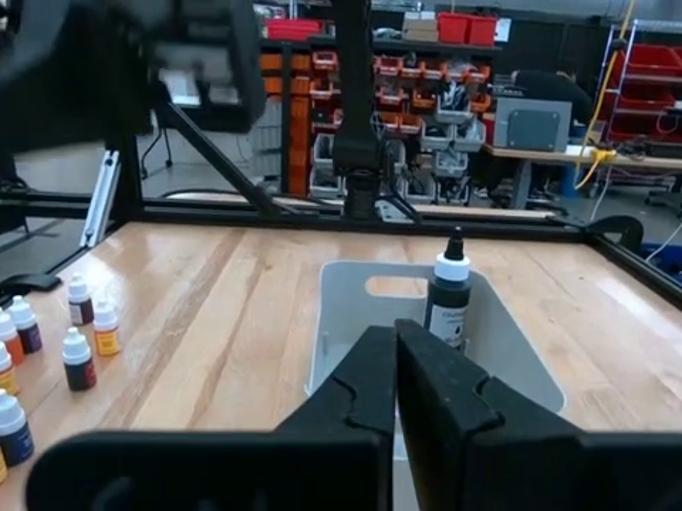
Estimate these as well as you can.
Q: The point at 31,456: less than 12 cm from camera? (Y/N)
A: N
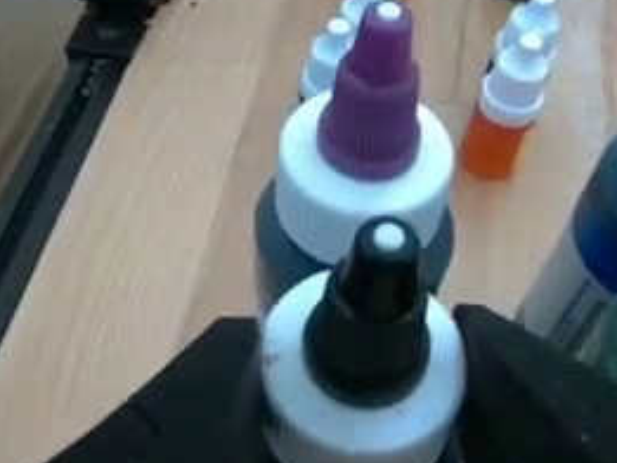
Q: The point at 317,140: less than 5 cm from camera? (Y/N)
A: N
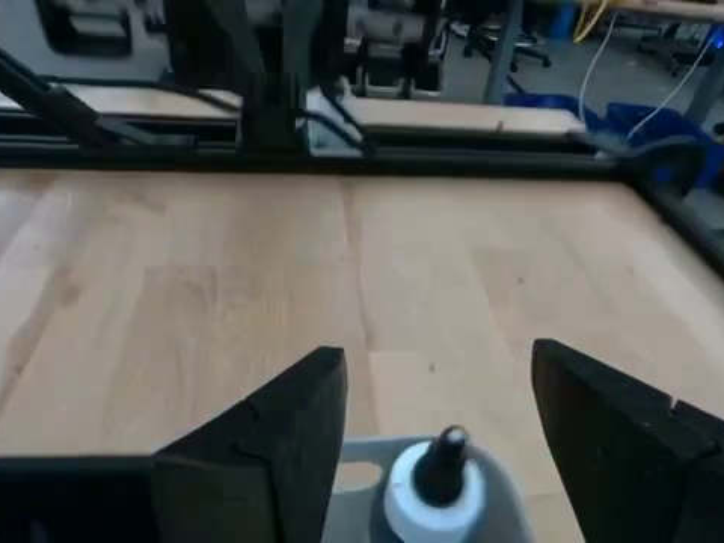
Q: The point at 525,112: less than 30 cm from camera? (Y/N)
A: N
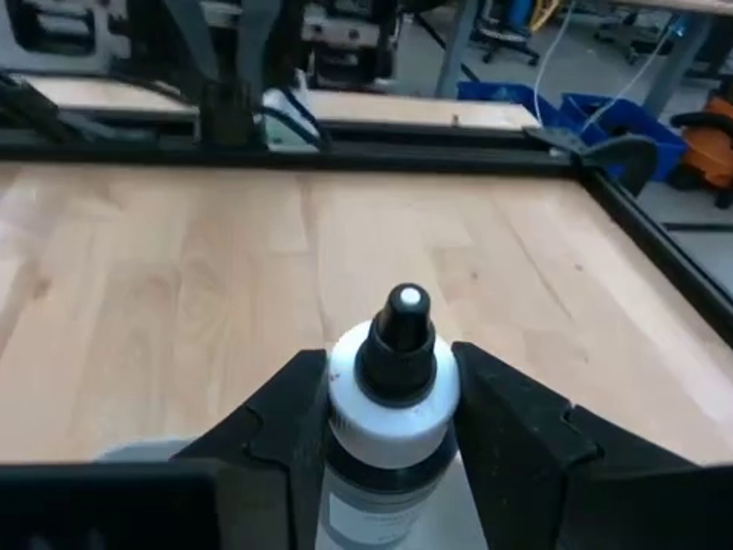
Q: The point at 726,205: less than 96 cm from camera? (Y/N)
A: N
